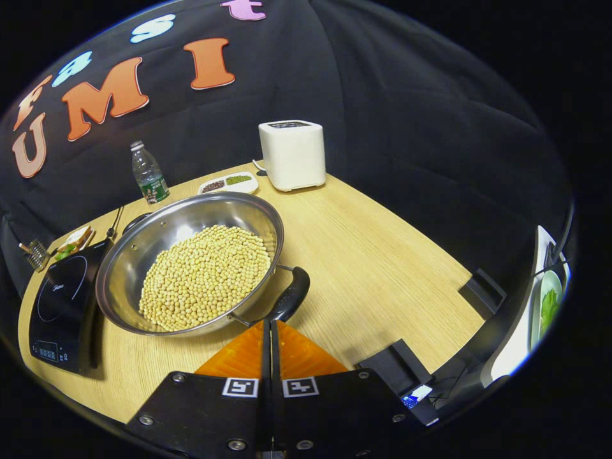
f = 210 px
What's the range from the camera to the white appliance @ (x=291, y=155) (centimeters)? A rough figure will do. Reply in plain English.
Close to 39 cm.
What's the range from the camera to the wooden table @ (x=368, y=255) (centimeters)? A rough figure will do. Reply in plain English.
Close to 28 cm.
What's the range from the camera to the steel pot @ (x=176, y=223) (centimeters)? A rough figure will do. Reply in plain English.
Close to 29 cm.
